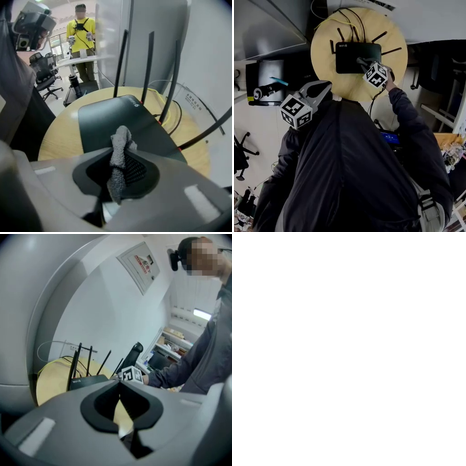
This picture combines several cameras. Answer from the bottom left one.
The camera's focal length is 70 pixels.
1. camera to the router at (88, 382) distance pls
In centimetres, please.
around 30.7 cm
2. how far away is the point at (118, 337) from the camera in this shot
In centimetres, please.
around 71.5 cm
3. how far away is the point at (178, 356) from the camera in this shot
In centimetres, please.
around 134.7 cm
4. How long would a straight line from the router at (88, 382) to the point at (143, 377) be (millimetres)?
around 269 mm
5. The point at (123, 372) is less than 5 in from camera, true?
no
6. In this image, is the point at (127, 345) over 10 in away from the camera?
yes
